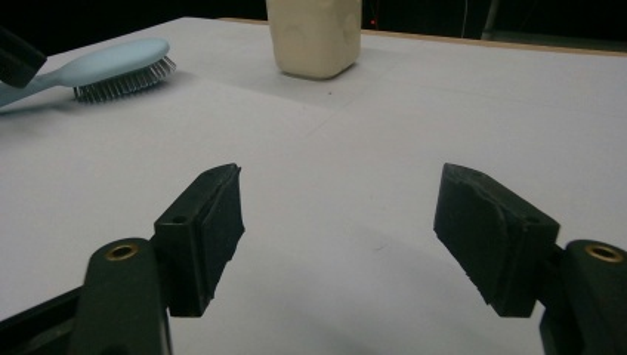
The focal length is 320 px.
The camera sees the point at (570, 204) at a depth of 7.2 inches.
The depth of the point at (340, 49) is 13.0 inches.
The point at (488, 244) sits 3.0 inches from the camera.
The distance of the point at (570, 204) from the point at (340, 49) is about 9.4 inches.
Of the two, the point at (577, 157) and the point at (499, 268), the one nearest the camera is the point at (499, 268).
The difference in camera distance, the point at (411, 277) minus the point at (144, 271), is 3.6 inches.
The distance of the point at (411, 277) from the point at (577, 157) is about 6.2 inches.
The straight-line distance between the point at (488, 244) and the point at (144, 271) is 3.0 inches.
